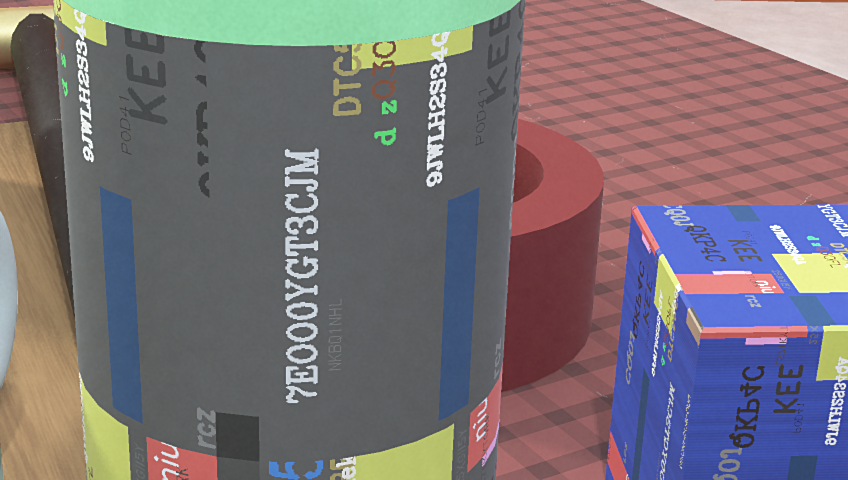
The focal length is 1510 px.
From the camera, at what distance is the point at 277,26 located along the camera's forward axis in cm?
21.0

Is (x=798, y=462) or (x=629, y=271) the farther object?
(x=629, y=271)

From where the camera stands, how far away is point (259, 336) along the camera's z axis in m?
0.229

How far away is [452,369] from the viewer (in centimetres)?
24.6

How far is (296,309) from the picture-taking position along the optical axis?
0.228 meters

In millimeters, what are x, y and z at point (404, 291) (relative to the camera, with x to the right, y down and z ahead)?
(-3, 8, 233)

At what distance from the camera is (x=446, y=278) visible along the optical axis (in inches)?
9.34

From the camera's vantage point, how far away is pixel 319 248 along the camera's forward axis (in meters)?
0.224

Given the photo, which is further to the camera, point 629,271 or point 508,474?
point 508,474

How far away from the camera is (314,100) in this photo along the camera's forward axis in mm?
214

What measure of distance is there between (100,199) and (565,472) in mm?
189

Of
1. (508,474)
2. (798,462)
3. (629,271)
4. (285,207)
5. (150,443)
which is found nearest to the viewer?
(285,207)

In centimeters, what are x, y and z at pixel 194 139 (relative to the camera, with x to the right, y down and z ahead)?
(-3.3, -1.5, 21.8)

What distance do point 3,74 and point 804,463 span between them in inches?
18.01

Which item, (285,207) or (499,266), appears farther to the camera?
(499,266)

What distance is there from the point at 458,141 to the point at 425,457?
55 mm

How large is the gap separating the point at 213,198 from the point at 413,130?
3.1cm

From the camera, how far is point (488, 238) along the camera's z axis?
0.244 metres

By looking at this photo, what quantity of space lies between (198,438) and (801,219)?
168 mm

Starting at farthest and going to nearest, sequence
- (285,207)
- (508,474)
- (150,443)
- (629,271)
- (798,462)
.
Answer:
(508,474), (629,271), (798,462), (150,443), (285,207)

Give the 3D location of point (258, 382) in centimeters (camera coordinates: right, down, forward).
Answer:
(-2.6, 2.2, 23.3)

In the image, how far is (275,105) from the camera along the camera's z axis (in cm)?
21.4

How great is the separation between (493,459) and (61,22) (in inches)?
4.25
